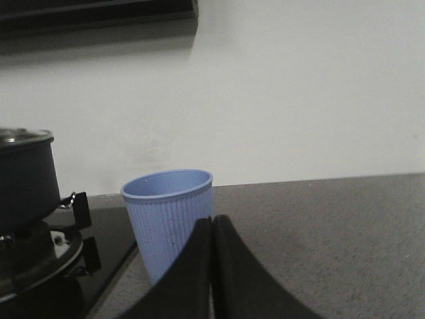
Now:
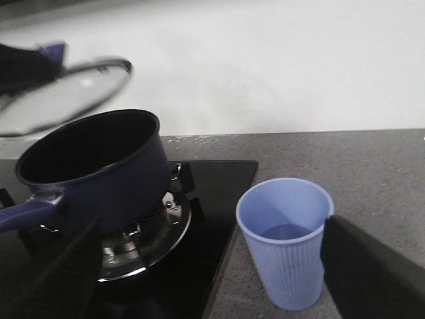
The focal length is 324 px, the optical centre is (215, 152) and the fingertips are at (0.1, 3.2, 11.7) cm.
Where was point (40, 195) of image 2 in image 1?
out of view
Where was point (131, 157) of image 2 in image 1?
[13, 152]
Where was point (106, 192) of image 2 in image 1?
out of view
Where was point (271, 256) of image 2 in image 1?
[153, 220]
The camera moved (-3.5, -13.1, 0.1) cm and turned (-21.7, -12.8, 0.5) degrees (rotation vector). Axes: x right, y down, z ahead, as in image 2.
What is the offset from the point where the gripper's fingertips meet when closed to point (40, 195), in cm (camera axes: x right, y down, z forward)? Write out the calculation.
Match in image 1: out of view, so can't triangulate
Depth by eye ≈ 31.8 cm
Right of the camera ≈ -17.0 cm
Down from the camera ≈ 4.1 cm
From the fingertips = (right, down, depth) - fingertips = (-17.0, 4.1, 31.8) - (0.1, 3.2, 11.7) = (-17.1, 0.9, 20.1) cm
Between the fingers? no
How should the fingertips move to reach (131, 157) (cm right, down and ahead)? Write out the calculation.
Match in image 1: (13, 152)
Lens distortion: small
Corrected for the turn = (13, 152) rotated by (21.7, 12.8, -0.5) degrees = (93, 31)
Parallax in y = 31 - 157 = -126 px
Pixels from centre = 31 - 152 = -121 px
Depth = (focal length · move down - pixels from centre · move ahead) / parallax = (324 · (-13.1) - (-121) · 0.1) / (-126) = (-4244.4 - (-12.1)) / (-126) = -4232.3 / (-126) = 33.6 cm
Right of the camera = (x - centre x) · depth / focal length = (131 - 215) · 33.6 / 324 = -8.7 cm
Down from the camera = (y - centre y) · depth / focal length = (157 - 152) · 33.6 / 324 = 0.5 cm
From the fingertips = (right, down, depth) - fingertips = (-8.7, 0.5, 33.6) - (0.1, 3.2, 11.7) = (-8.8, -2.7, 21.9) cm
Between the fingers? no
